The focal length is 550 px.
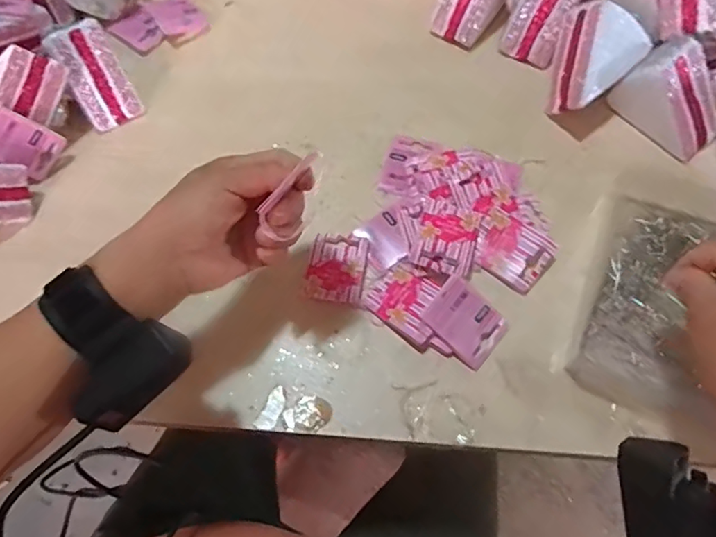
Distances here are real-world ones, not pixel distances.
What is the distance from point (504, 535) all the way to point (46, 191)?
3.143 feet

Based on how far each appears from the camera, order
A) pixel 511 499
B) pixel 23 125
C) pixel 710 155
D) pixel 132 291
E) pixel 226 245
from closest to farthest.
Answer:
pixel 132 291, pixel 226 245, pixel 23 125, pixel 710 155, pixel 511 499

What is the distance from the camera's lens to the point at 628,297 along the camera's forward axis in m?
0.443

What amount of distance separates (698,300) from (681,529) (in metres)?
0.129

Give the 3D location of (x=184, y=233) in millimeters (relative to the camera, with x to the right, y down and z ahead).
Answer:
(-102, -21, 322)

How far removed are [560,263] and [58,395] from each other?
0.376 metres

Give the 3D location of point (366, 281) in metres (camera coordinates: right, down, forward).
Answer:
(0.007, 0.010, 0.441)

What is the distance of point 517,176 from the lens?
0.482 meters

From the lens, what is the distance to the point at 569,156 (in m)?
0.493

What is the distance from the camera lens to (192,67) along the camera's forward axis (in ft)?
1.741

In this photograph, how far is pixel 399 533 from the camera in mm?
593

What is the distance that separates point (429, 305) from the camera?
416mm

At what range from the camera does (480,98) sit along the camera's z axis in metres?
0.524

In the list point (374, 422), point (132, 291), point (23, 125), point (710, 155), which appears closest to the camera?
point (132, 291)

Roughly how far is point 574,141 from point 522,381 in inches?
8.85

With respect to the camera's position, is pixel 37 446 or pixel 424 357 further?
pixel 424 357

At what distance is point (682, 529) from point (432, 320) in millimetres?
192

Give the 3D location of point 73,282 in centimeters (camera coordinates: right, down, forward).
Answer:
(-16.3, 0.8, 31.1)

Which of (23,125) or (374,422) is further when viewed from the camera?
(23,125)

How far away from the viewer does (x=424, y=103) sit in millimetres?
522

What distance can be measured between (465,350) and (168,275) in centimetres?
22.3

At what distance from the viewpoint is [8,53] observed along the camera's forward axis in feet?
1.387

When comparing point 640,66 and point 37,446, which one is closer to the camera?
point 37,446
